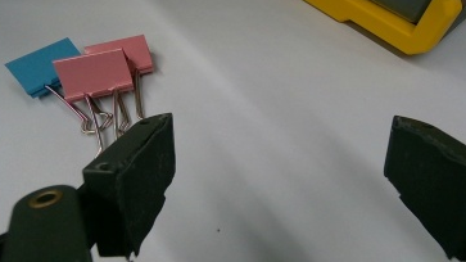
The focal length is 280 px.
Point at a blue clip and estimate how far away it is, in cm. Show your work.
Position in the image: (39, 63)
Edges: (38, 49), (55, 88)
Apparent size = √((55 - 38)² + (88 - 49)²) = 43 px
Real size ≈ 2.9 cm
Distance = focal length × real size / apparent size = 280 × 2.9 / 43 = 18.9 cm
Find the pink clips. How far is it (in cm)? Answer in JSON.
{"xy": [99, 72], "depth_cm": 18.1}
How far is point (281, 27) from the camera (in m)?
0.248
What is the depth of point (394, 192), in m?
0.159
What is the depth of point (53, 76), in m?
0.187
